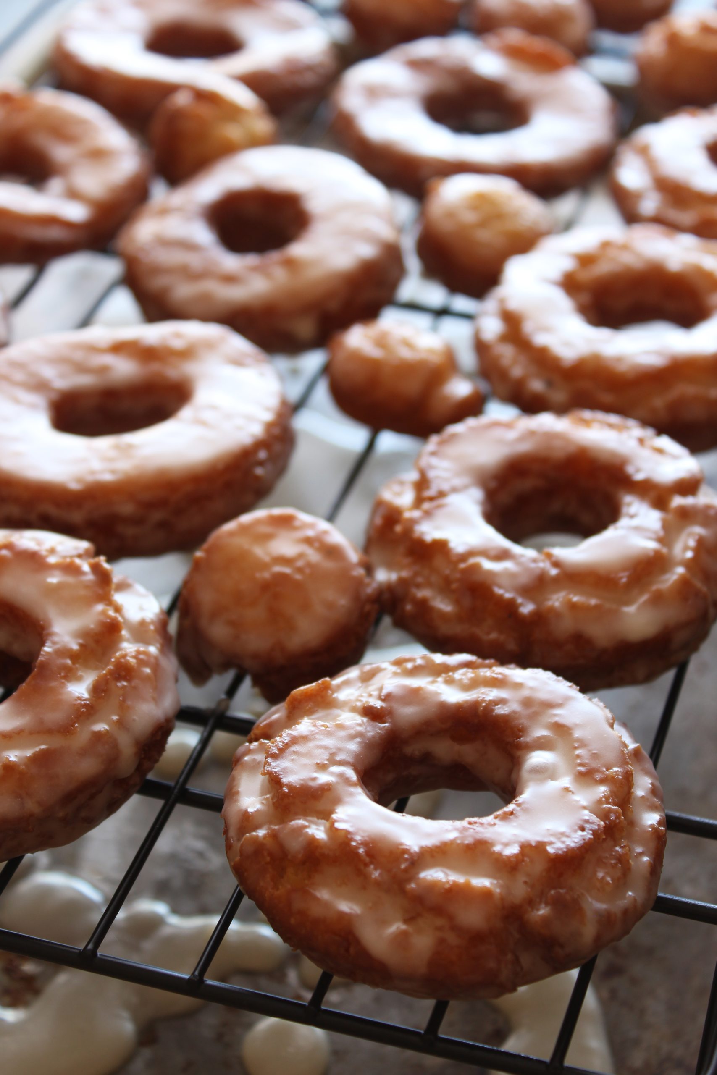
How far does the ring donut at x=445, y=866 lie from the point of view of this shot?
About 30.5cm from the camera.
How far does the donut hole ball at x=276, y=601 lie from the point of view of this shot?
About 35.6cm from the camera.
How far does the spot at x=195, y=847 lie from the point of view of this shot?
About 41.5cm from the camera.
